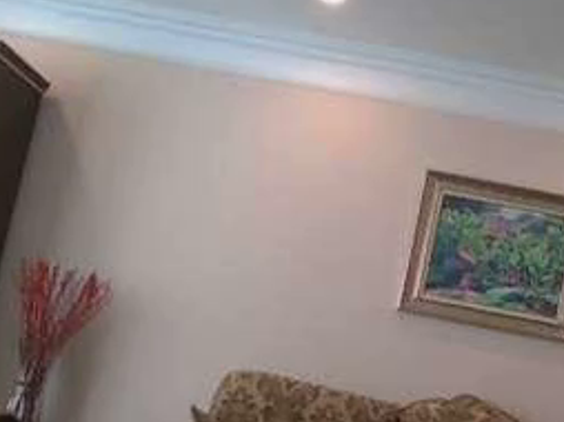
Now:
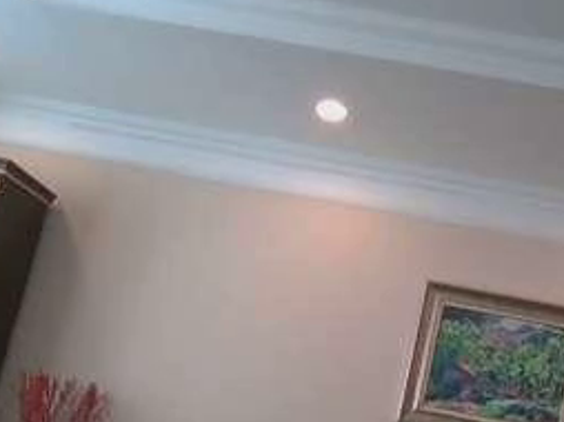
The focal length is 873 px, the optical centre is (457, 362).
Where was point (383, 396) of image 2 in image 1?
[382, 284]
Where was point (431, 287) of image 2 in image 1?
[431, 176]
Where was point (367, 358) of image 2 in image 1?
[367, 247]
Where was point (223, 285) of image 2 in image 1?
[221, 174]
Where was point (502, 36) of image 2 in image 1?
out of view
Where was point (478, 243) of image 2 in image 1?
[478, 131]
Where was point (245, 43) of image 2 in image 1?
out of view
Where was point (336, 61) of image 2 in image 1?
out of view
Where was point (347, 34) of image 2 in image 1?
out of view
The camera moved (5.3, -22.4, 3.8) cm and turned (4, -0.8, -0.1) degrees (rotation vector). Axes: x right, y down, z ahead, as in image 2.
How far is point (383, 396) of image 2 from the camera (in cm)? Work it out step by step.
Match in image 1: (382, 284)
Lens distortion: small
Corrected for the turn = (382, 284) rotated by (-4, 0.8, 0.1) degrees = (395, 345)
Shift in y = 345 - 396 = -51 px
Pixels from centre = 345 - 362 = -17 px
Depth = (focal length × move down - pixels from centre × move ahead) / shift = (873 × (-22.4) - (-17) × 3.8) / (-51) = (-19555.2 - (-64.6)) / (-51) = -19490.6 / (-51) = 382.2 cm
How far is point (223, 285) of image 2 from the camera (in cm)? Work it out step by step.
Match in image 1: (221, 174)
Lens distortion: small
Corrected for the turn = (221, 174) rotated by (-4, 0.8, 0.1) degrees = (237, 237)
Shift in y = 237 - 285 = -48 px
Pixels from centre = 237 - 362 = -125 px
Depth = (focal length × move down - pixels from centre × move ahead) / shift = (873 × (-22.4) - (-125) × 3.8) / (-48) = (-19555.2 - (-475)) / (-48) = -19080.2 / (-48) = 397.5 cm
